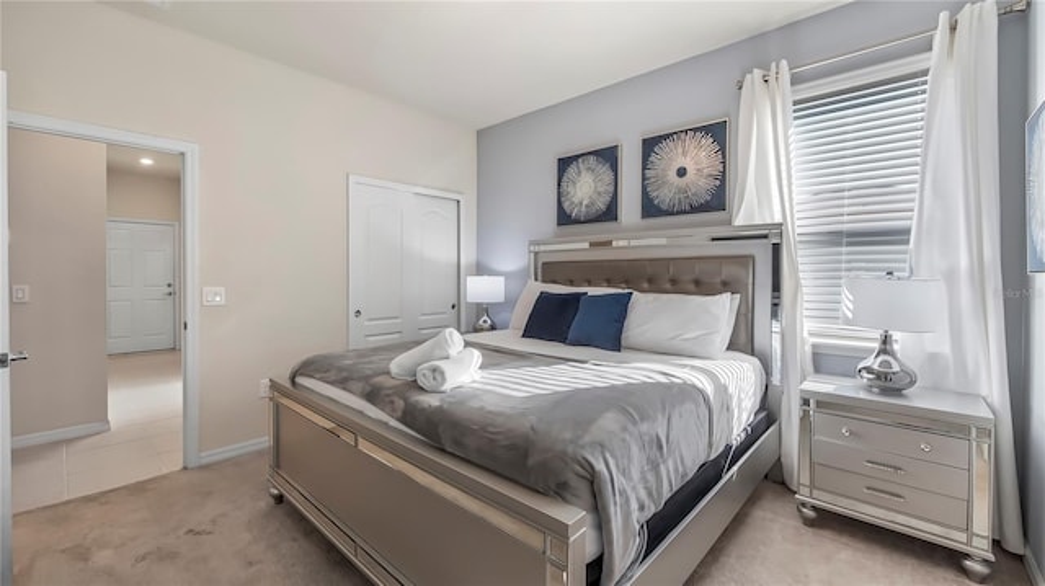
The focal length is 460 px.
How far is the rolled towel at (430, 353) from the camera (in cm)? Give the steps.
Opposite edges: (391, 376), (461, 335)
Real span ≈ 34.3 cm
Span in pixels = √((461 - 391)² + (376 - 335)²) = 81 px
Depth = focal length × real span / span in pixels = 460 × 34.3 / 81 = 194.8 cm
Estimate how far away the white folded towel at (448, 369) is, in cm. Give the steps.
Opposite edges: (418, 384), (482, 359)
Real span ≈ 26.4 cm
Span in pixels = √((482 - 418)² + (384 - 359)²) = 69 px
Depth = focal length × real span / span in pixels = 460 × 26.4 / 69 = 176.0 cm
